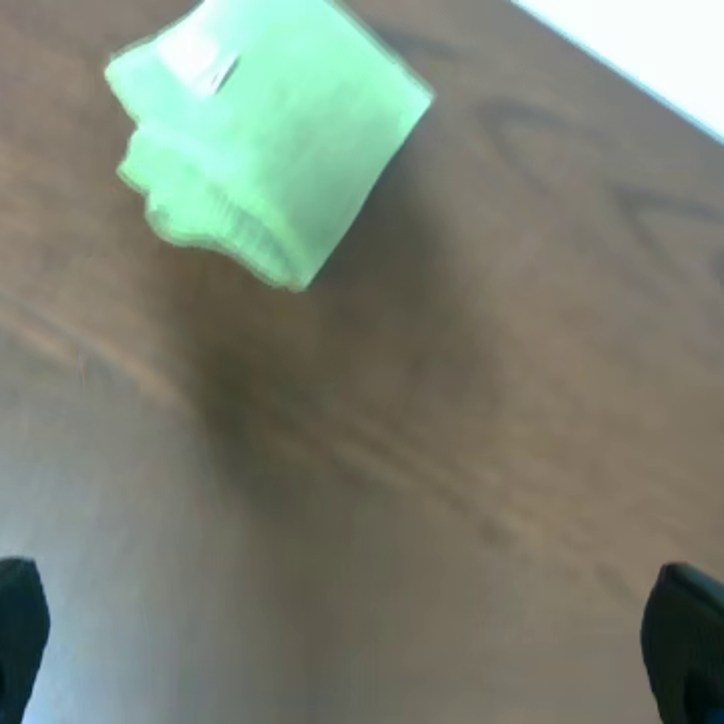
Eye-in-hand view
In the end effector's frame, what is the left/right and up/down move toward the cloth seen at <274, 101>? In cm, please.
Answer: 3 cm to the left, then 5 cm up
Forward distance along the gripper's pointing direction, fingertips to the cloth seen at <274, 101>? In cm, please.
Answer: 27 cm
